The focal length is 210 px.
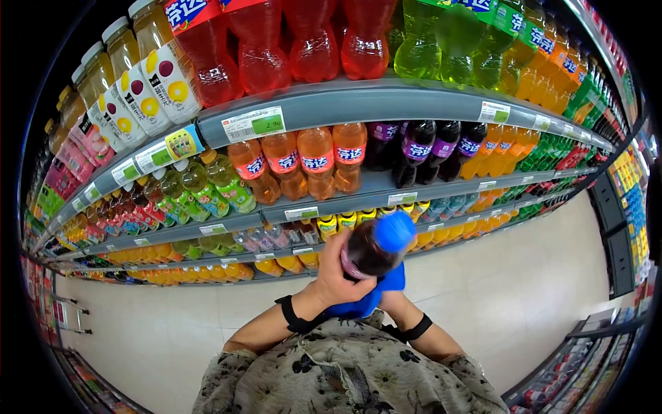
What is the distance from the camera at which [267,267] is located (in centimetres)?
96.6

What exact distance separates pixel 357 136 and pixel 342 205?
1.188 feet

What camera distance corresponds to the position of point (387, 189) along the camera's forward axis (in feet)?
1.720

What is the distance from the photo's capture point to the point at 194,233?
50.4 cm

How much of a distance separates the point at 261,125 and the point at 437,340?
1.531ft

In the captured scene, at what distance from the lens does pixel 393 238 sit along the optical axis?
0.526 feet

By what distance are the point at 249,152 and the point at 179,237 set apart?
0.436 meters

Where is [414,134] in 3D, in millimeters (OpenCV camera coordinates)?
(139, -146, 363)

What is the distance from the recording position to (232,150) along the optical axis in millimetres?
326

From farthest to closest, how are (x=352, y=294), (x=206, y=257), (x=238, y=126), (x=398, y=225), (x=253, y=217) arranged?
(x=206, y=257), (x=253, y=217), (x=352, y=294), (x=238, y=126), (x=398, y=225)

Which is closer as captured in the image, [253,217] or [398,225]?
[398,225]

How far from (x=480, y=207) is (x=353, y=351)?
86.6 cm

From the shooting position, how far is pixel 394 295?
1.129ft

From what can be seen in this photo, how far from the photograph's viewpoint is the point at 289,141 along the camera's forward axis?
34.6cm

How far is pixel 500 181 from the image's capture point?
1.814 feet

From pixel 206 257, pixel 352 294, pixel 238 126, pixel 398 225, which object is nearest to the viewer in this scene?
pixel 398 225

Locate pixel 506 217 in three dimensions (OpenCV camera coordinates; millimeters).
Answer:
(1044, 35, 1032)

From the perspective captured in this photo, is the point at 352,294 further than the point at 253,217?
No

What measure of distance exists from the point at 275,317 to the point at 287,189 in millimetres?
279

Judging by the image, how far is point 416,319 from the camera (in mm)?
345

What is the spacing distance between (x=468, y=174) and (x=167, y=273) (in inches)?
58.48

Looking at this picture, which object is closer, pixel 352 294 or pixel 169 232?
pixel 352 294

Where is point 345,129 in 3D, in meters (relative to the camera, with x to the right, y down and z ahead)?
(0.009, -0.140, 0.339)
